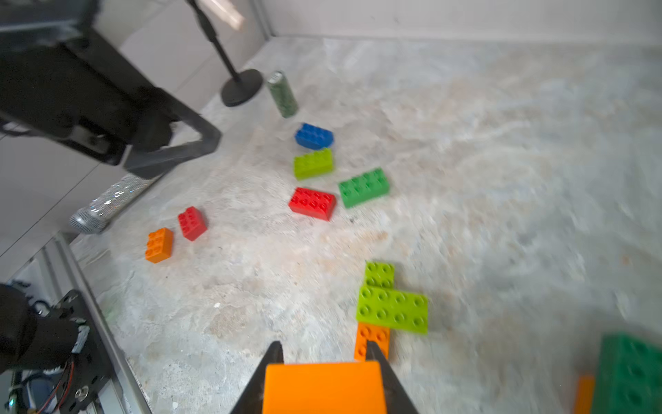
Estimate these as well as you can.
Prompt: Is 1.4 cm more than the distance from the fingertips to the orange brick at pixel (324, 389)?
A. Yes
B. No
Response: B. No

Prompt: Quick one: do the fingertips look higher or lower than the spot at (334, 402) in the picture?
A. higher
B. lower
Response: A. higher

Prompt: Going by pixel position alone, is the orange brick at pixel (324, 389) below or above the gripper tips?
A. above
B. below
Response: B. below

